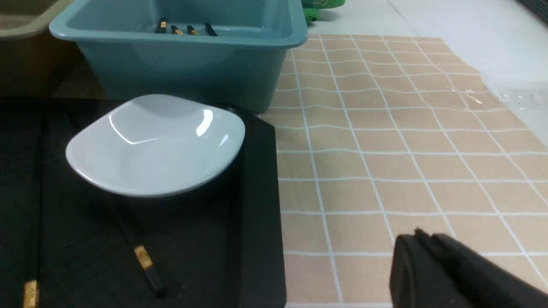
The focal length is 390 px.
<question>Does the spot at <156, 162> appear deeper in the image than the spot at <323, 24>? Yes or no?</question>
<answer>No</answer>
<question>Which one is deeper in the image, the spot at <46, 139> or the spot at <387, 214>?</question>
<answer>spot at <46, 139></answer>
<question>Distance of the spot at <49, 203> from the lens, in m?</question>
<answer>0.301</answer>
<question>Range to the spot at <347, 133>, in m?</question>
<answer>0.404</answer>
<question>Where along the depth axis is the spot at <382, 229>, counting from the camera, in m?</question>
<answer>0.301</answer>
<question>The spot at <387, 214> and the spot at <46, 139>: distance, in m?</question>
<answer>0.315</answer>
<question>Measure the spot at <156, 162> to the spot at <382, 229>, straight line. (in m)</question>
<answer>0.195</answer>
